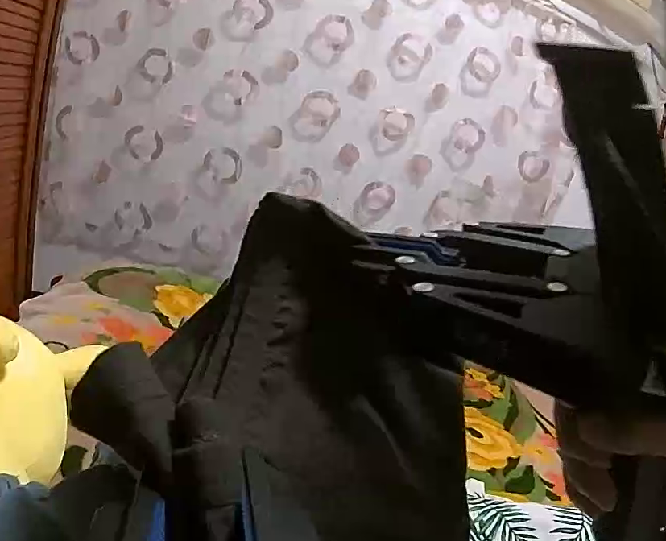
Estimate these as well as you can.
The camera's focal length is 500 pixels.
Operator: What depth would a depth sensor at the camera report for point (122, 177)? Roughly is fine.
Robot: Around 1.7 m
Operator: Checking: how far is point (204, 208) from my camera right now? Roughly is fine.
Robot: Around 1.8 m
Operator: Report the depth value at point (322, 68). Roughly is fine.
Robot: Around 1.7 m
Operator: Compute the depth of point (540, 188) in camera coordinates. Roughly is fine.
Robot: Around 1.9 m
